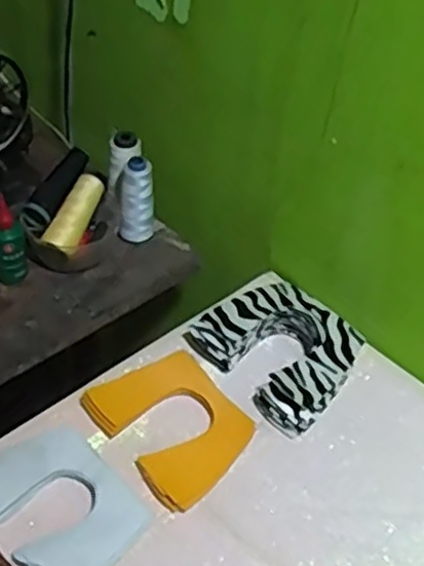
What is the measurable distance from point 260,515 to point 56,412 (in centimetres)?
23.0

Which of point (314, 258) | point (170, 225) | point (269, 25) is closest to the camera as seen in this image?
point (269, 25)

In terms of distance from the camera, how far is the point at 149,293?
0.908 metres

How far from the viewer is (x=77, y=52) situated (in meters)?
1.037

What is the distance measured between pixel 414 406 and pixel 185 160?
42.4 cm

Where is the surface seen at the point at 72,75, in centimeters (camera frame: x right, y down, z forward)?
(-20.2, -29.7, 105.6)

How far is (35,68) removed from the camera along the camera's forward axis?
116.2 centimetres

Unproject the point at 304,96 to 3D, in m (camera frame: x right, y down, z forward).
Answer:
(0.096, -0.195, 0.791)

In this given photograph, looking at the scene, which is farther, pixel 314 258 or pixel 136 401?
pixel 314 258

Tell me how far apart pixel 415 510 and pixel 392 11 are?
1.502ft

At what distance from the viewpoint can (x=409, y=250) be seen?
0.761 meters

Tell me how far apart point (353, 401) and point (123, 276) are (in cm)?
32.0

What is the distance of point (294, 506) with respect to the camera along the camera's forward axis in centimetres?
69.8

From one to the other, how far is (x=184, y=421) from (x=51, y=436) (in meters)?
0.136

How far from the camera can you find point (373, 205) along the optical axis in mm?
775

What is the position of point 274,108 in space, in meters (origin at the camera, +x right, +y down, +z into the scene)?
(0.068, -0.192, 0.832)

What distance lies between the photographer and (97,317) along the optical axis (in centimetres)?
87.0

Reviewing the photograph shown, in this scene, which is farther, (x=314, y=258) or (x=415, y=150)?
(x=314, y=258)

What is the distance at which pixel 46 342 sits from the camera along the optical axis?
826 mm

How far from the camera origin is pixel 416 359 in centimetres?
82.2

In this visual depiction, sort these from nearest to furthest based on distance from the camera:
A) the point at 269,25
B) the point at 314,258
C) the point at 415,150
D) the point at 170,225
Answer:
the point at 415,150 < the point at 269,25 < the point at 314,258 < the point at 170,225

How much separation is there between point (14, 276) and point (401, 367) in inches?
18.57

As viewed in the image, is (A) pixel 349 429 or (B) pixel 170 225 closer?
(A) pixel 349 429
